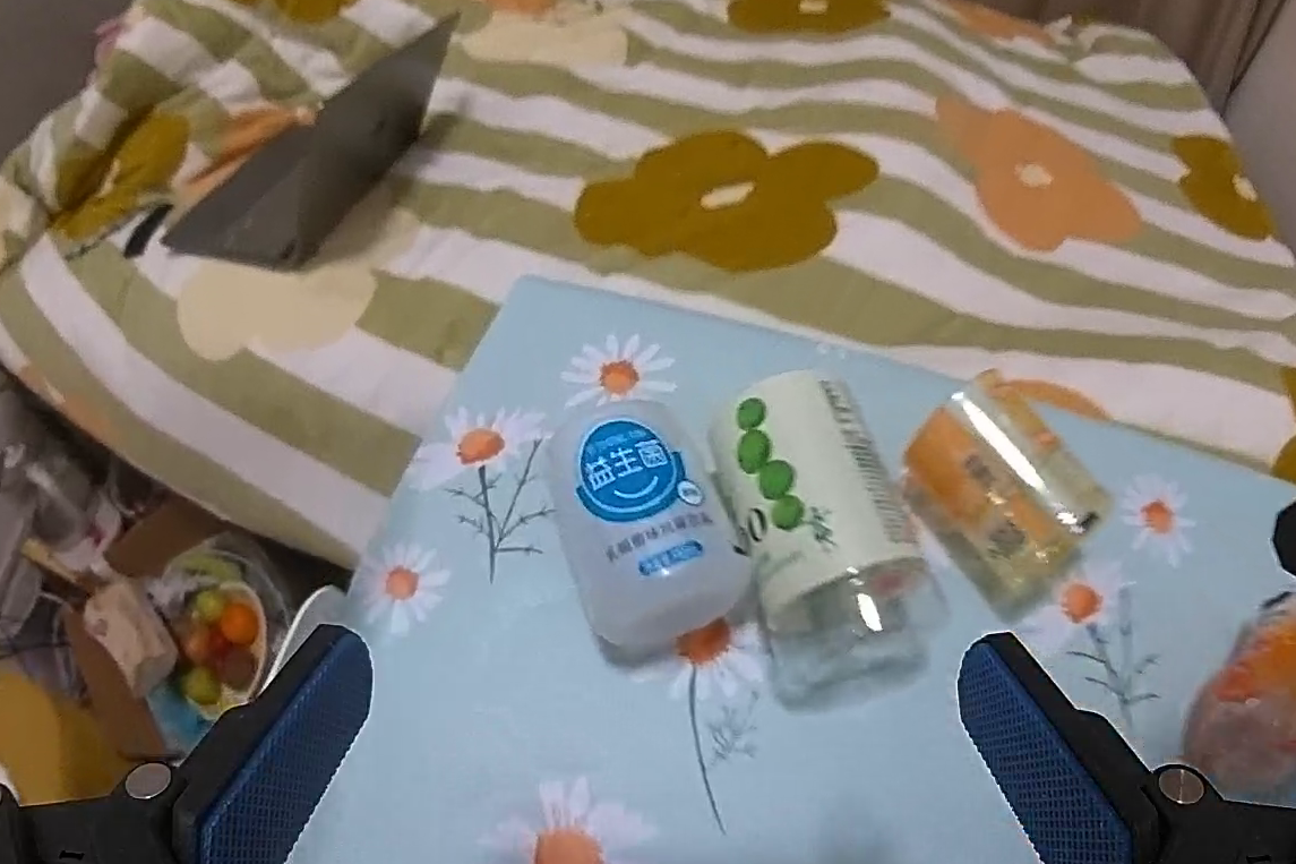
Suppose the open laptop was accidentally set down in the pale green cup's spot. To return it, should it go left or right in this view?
left

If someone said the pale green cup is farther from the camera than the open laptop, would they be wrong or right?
wrong

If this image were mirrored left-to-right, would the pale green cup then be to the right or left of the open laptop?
left

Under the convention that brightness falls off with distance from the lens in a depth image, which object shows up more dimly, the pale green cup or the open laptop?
the open laptop

